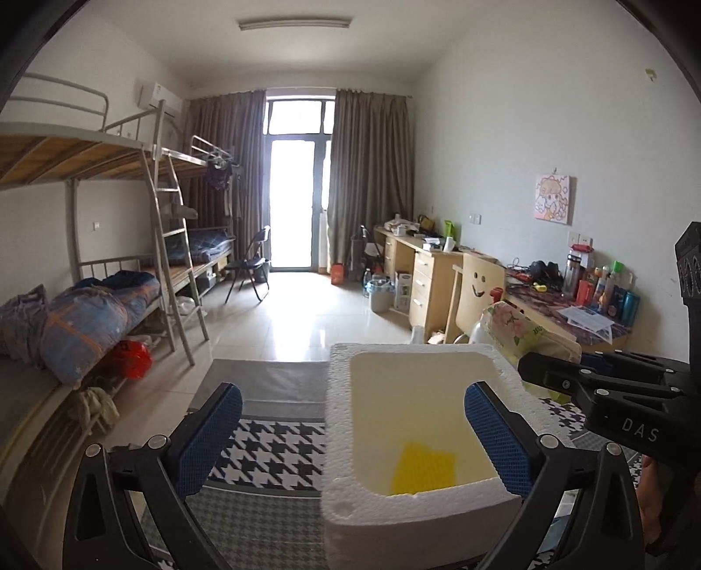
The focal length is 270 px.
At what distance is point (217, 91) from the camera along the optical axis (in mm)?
2617

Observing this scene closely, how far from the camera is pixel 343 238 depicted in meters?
3.675

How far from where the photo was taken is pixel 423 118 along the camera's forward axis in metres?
2.932

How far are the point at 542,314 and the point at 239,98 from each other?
4214 mm

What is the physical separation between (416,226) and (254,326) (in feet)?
6.648

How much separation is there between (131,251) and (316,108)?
10.181 ft

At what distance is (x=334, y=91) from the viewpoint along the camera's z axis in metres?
2.953

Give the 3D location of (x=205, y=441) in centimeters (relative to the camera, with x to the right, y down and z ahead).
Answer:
(-5.0, 4.6, 7.3)

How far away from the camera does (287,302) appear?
281.8 cm

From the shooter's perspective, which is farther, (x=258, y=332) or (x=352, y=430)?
(x=258, y=332)

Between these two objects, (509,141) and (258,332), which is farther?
(258,332)

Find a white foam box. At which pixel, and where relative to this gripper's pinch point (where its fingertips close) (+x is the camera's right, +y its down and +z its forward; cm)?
(338, 439), offset (-0.9, 4.7, 2.1)

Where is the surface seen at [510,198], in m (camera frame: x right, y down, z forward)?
(1.166, -0.792, 1.638)

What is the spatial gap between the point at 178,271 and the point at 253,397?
84.87 inches

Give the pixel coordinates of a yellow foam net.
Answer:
[423, 467]

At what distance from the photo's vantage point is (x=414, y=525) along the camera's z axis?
100mm

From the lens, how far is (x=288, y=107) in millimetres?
3063

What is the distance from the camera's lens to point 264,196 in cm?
340.9

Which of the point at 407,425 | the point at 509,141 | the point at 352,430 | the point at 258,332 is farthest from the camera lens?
the point at 258,332
